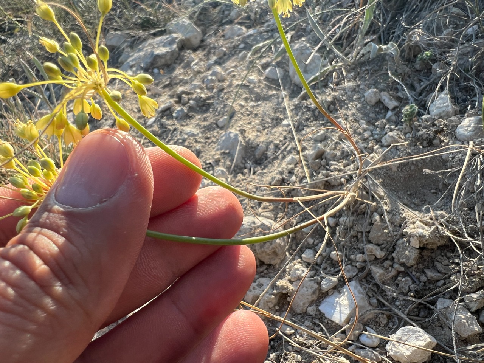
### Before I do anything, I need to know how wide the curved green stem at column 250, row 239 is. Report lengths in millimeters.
2 millimetres.

